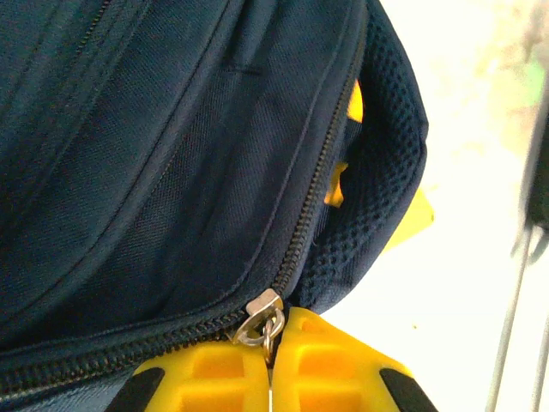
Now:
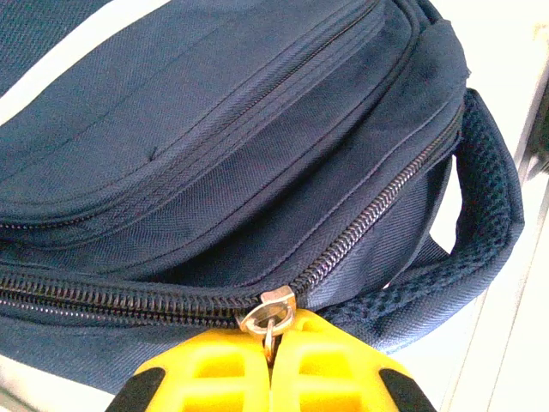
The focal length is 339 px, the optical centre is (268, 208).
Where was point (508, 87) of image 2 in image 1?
[502, 133]
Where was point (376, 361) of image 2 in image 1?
on the gripper
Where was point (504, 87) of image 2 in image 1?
[498, 133]
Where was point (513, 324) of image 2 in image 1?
out of view
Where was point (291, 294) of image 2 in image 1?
moved
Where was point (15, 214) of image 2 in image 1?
out of view
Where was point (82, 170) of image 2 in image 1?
out of view
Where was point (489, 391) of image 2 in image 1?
out of view
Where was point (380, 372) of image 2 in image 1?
on the gripper
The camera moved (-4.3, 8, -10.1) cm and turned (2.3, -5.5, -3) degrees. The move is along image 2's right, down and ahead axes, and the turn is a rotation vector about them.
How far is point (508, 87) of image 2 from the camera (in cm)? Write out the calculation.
Match in image 1: (502, 133)
Lens distortion: small
Without the rotation = (502, 133) rotated by (-2.3, 5.5, 3) degrees = (555, 156)
Shift in y = 156 − 87 = 69 px
Pixels from centre = 156 − 208 = -52 px
Depth = (focal length × move down − pixels from centre × move ahead) / shift = (339 × 8 − (-52) × (-10.1)) / 69 = (2712 − 525.2) / 69 = 2186.8 / 69 = 31.7 cm
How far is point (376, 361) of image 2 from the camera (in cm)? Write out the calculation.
Match in image 1: it moves with the camera, so can't triangulate
Depth ≈ 6.6 cm
